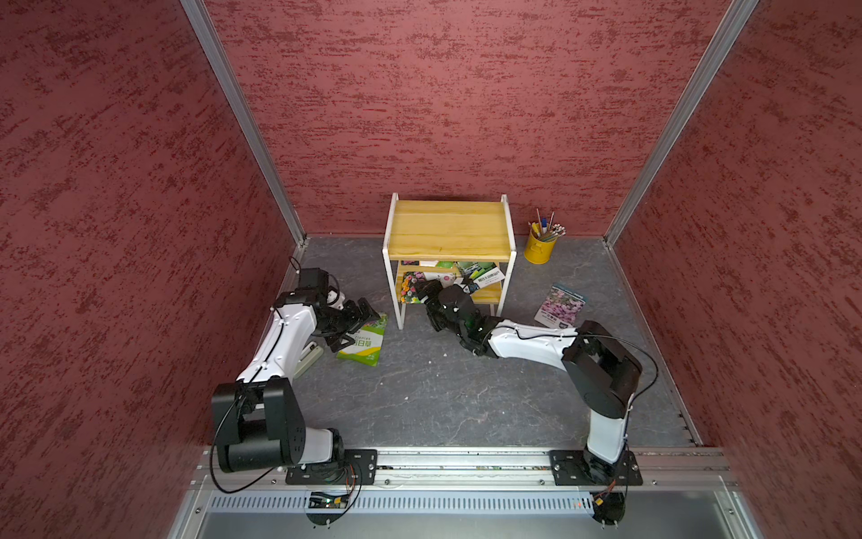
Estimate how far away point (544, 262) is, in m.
1.149
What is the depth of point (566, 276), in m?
1.127
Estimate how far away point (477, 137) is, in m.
0.956
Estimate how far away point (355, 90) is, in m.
0.857
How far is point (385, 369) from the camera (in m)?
0.910
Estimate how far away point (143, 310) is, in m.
0.613
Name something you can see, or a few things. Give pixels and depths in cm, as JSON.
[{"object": "yellow pen cup", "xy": [540, 247], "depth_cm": 108.8}]
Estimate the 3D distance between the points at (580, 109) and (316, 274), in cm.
81.8
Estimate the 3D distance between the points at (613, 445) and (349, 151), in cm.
99.1
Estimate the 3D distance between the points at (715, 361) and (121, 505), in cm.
127.4
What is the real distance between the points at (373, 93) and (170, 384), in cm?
82.1
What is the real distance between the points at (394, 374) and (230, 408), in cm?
51.8
